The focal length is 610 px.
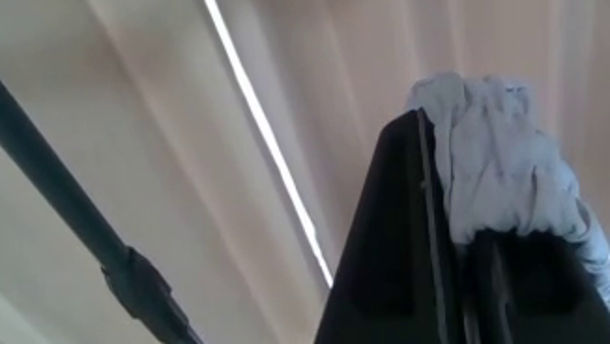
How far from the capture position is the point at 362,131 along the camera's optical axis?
2.789 feet

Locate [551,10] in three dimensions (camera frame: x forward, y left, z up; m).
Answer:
(0.767, -0.327, 0.216)

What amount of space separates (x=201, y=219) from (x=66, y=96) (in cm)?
25.6

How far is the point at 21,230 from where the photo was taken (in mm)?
856

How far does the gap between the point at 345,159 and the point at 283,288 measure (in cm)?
28.7

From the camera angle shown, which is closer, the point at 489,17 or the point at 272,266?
the point at 489,17

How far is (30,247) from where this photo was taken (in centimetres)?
87.9

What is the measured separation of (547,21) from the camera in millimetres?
780

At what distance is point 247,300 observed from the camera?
1036 mm

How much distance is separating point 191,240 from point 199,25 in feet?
1.111

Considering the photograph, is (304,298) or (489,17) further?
(304,298)

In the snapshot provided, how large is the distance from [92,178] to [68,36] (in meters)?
0.202

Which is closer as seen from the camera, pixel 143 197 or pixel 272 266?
pixel 143 197

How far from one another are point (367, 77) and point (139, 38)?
0.919 feet

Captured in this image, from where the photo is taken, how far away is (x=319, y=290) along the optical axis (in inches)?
41.38

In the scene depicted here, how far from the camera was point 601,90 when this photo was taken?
88.1 centimetres

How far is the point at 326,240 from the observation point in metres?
0.968

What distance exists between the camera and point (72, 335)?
1019mm

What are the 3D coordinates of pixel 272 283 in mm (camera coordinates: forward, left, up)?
(1028, 50, -183)

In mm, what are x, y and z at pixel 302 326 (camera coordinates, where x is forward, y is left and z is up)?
(1125, 1, -280)

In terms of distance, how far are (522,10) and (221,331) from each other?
2.319 feet
